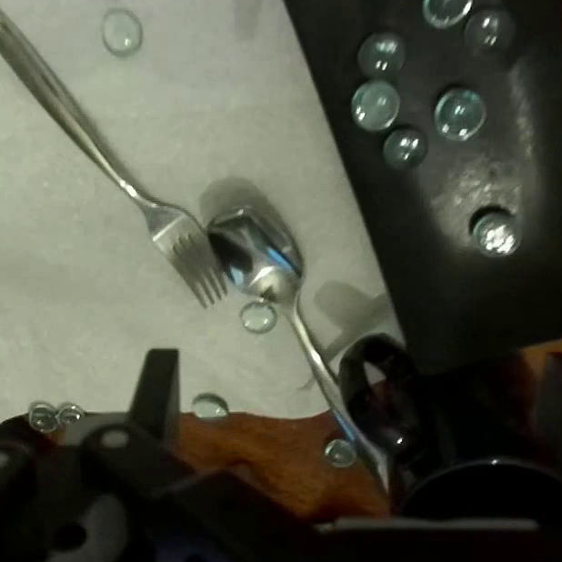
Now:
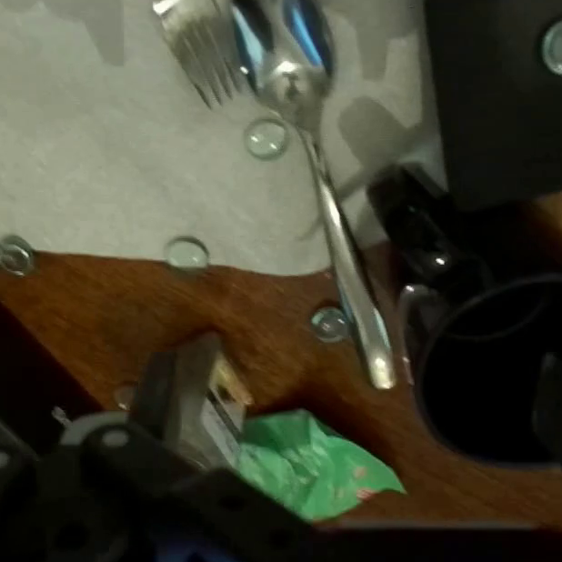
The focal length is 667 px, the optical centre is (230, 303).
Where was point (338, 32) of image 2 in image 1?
[301, 236]
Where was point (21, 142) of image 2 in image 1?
[62, 336]
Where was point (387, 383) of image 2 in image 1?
hidden
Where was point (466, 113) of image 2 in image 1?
[416, 298]
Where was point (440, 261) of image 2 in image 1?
[397, 443]
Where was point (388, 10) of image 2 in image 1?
[341, 214]
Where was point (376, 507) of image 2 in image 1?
out of view
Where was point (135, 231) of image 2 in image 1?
hidden
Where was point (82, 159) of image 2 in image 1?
[112, 344]
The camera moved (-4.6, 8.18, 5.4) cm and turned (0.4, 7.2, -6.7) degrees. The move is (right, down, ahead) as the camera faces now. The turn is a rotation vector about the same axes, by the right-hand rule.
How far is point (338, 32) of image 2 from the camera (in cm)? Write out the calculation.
Match in image 1: (301, 236)
Lens distortion: small
Without the rotation = (301, 236) rotated by (-0.4, -7.2, 6.7) degrees = (224, 245)
Shift in y = 245 − 32 = 213 px
Pixels from centre = 245 − 303 = -58 px
Depth = (focal length × move down − pixels from centre × move ahead) / shift = (667 × 8.18 − (-58) × 5.4) / 213 = (5456.06 − (-313.2)) / 213 = 5769.26 / 213 = 27.1 cm
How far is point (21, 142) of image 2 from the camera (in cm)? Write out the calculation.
Match in image 1: (62, 336)
Lens distortion: small
Without the rotation = (62, 336) rotated by (-0.4, -7.2, 6.7) degrees = (-34, 316)
Shift in y = 316 − 142 = 174 px
Pixels from centre = 316 − 303 = 13 px
Depth = (focal length × move down − pixels from centre × move ahead) / shift = (667 × 8.18 − 13 × 5.4) / 174 = (5456.06 − 70.2) / 174 = 5385.86 / 174 = 31.0 cm
